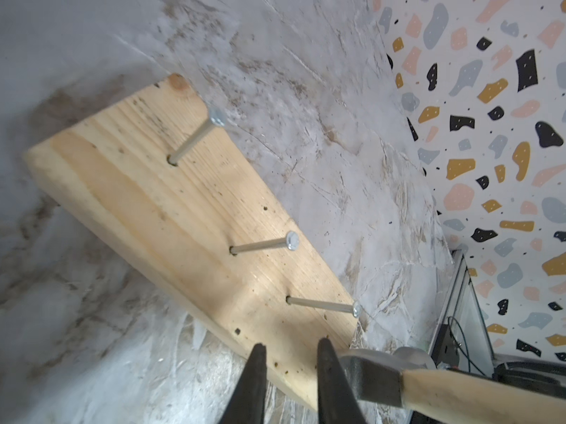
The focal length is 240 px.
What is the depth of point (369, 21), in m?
0.402
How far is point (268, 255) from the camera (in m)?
0.142
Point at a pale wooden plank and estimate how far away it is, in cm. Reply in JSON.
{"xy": [175, 205], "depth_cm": 11.2}
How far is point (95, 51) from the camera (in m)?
0.133
